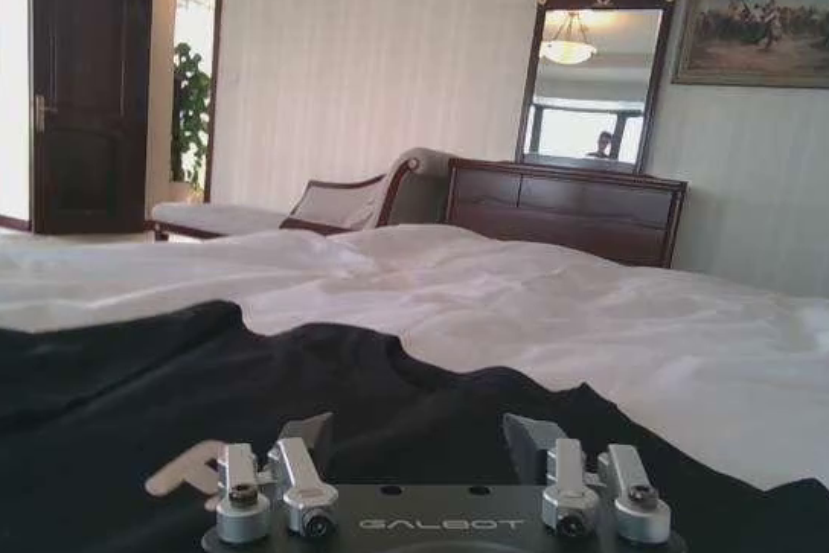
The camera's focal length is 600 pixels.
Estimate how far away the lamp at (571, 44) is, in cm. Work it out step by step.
Real size ≈ 22.5 cm
Edges: (557, 32), (588, 59)
Size in pixels = √((588 − 557)² + (59 − 32)²) = 41 px
Depth = focal length × real size / size in pixels = 600 × 22.5 / 41 = 329.3 cm
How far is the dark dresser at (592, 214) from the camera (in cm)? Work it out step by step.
Real size ≈ 111.1 cm
Edges: (449, 199), (677, 224)
Size in pixels = √((677 − 449)² + (224 − 199)²) = 229 px
Depth = focal length × real size / size in pixels = 600 × 111.1 / 229 = 291.1 cm
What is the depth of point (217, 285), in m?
0.658
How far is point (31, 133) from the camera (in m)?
4.076
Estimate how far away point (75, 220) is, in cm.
446.1
